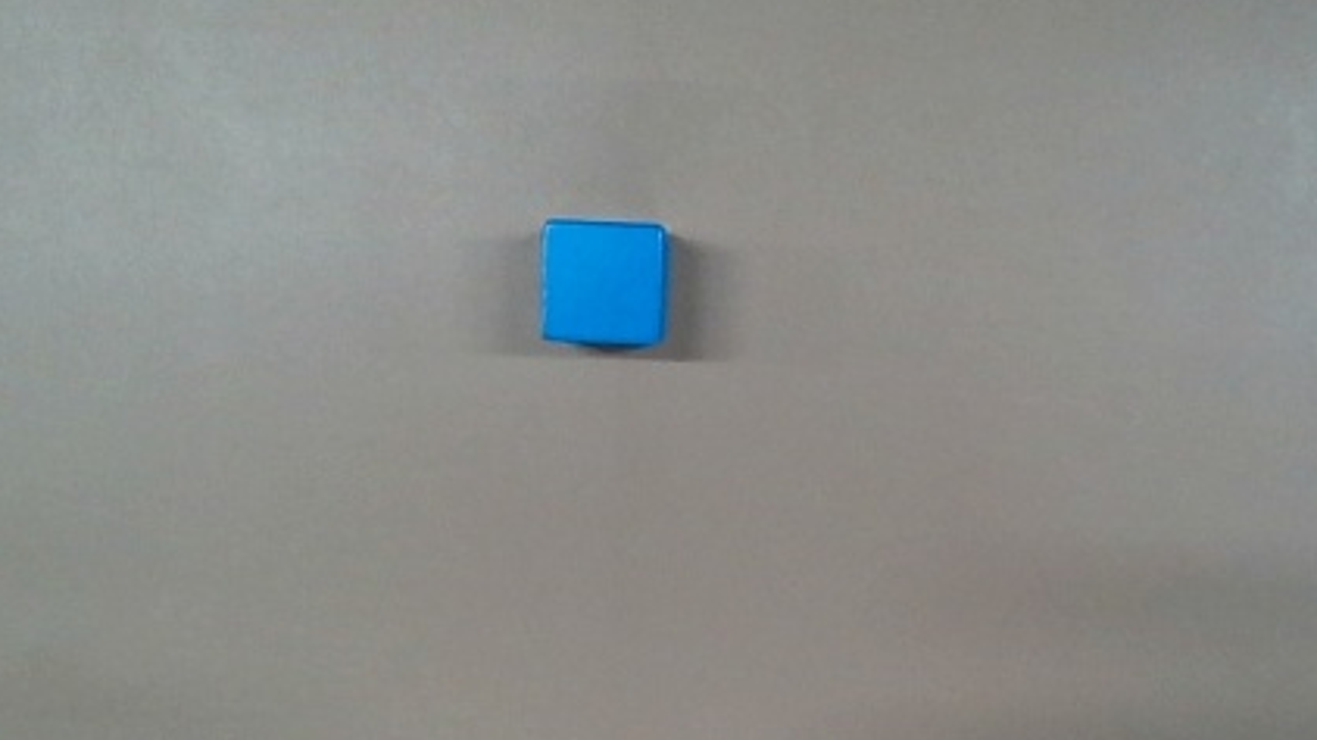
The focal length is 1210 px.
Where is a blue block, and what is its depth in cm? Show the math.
Location: (607, 270)
Endpoints: (544, 284), (666, 284)
Size in the image = 666 − 544 = 122 px
True size ≈ 4.9 cm
Distance = focal length × true size ÷ size in the image = 1210 × 4.9 ÷ 122 = 48.6 cm
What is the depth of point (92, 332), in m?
0.546
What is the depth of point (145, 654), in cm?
57.6
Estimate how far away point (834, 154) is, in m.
0.531
